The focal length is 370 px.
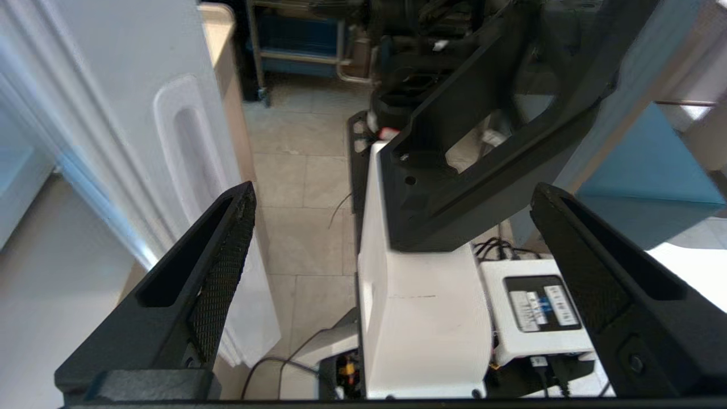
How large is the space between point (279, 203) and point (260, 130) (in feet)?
1.60

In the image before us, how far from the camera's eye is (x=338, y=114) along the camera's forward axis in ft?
6.92

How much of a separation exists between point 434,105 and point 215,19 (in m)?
0.69

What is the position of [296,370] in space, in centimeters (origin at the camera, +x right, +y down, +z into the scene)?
(-18.1, 43.1, 98.0)

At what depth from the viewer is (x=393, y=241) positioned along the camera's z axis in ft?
0.81

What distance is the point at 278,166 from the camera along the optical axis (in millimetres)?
1766

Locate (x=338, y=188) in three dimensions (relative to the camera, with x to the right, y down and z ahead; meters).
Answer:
(-0.123, -0.096, 1.755)

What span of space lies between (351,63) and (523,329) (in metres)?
1.94

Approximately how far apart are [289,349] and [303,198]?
675mm

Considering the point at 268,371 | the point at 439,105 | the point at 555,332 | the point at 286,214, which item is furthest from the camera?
the point at 286,214

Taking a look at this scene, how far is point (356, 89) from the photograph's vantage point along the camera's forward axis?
2277mm

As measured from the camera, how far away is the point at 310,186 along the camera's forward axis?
173.1 cm

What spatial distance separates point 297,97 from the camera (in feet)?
6.96

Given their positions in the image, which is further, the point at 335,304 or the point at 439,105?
the point at 335,304

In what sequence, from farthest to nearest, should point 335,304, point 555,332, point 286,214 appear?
point 286,214, point 335,304, point 555,332

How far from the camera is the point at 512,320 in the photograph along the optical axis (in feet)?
1.35

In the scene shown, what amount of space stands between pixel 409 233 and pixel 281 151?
1681 millimetres

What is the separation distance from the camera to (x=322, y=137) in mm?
1959

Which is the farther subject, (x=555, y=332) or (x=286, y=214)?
(x=286, y=214)

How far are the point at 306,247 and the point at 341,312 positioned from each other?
0.31m

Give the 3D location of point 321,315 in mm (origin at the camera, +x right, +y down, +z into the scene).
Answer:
(-154, 387, 1338)

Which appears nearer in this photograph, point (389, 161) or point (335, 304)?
point (389, 161)

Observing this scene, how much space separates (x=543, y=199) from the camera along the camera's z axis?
0.13 meters
